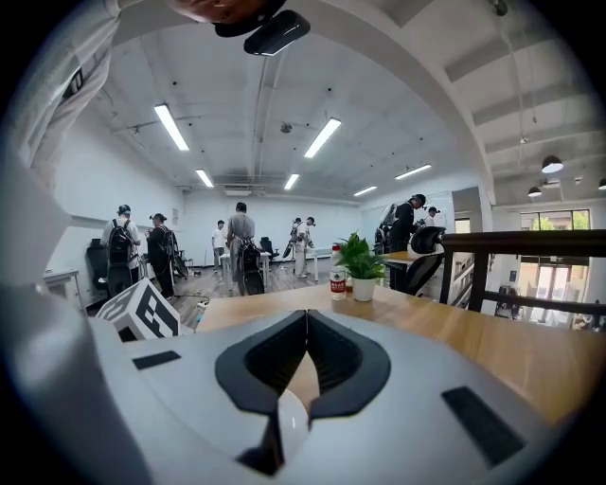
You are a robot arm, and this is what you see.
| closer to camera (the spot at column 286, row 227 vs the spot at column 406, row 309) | the spot at column 406, row 309 |
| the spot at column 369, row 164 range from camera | 4.71 m |
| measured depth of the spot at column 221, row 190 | 5.01 m |
